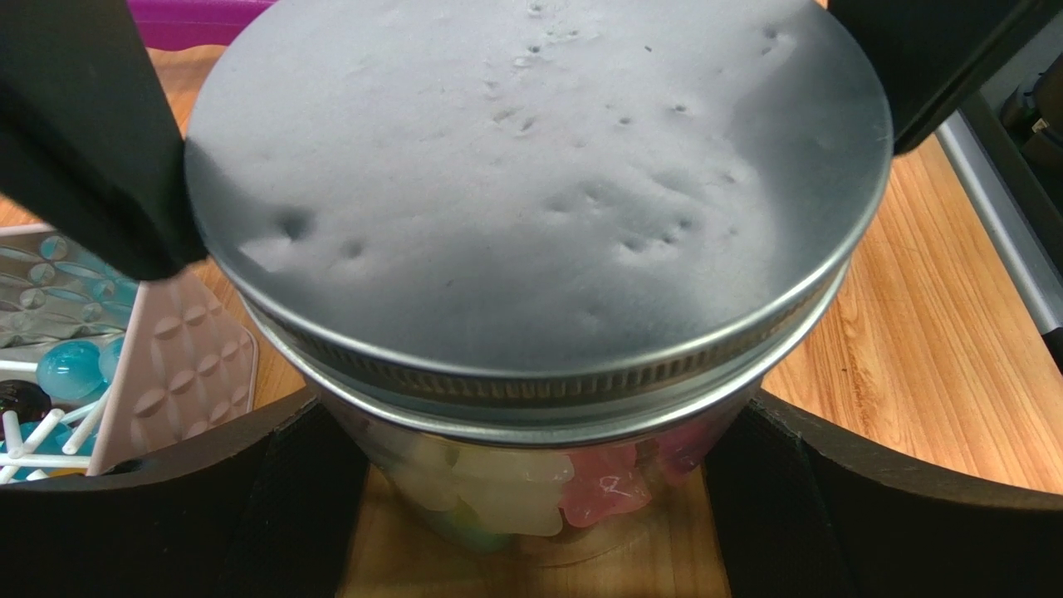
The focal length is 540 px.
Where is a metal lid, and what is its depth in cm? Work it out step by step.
Position in the image: (536, 196)
Endpoints: (192, 199), (879, 199)
Apparent size = 879 - 192 = 687 px
Real size ≈ 7.1 cm
Depth = focal length · real size / apparent size = 540 · 7.1 / 687 = 5.6 cm
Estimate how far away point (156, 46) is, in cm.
21.4
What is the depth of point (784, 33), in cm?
6.9
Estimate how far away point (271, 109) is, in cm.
6.4
